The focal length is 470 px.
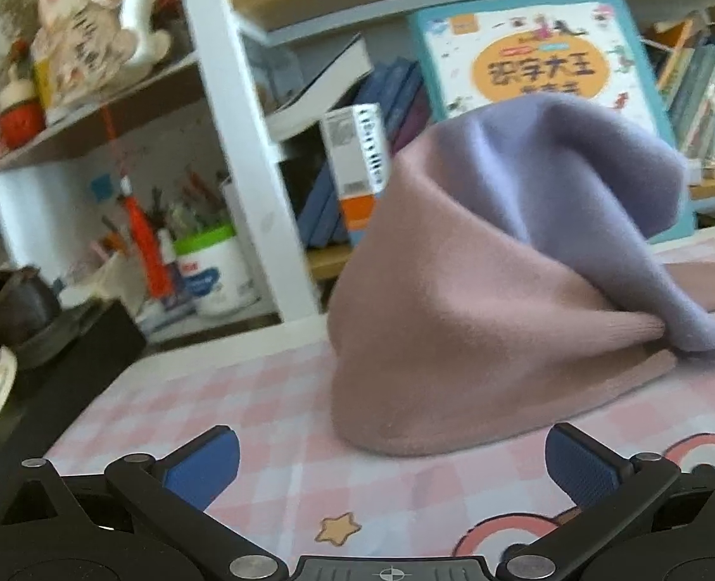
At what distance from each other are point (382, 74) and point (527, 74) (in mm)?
155

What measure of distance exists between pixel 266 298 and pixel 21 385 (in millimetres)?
297

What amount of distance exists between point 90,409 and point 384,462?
32.3cm

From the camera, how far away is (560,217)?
26.4cm

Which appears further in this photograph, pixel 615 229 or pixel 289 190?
pixel 289 190

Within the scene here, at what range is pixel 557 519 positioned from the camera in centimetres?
15.7

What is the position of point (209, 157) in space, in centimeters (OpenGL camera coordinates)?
(-23.7, 21.1, -70.7)

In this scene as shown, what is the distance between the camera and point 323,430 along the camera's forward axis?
0.270m

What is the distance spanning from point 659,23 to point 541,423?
0.588 m

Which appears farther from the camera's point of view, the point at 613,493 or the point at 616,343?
the point at 616,343

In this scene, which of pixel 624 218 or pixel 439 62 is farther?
pixel 439 62

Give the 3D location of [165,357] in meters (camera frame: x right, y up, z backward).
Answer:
(-0.209, -0.070, -0.480)

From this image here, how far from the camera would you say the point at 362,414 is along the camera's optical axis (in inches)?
9.43

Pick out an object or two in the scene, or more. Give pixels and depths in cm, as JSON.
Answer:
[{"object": "pink checked tablecloth", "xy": [241, 384], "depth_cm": 36.2}]

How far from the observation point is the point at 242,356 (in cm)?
42.3

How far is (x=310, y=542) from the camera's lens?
185 millimetres

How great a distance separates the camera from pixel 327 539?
185 mm

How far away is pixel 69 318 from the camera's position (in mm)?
432
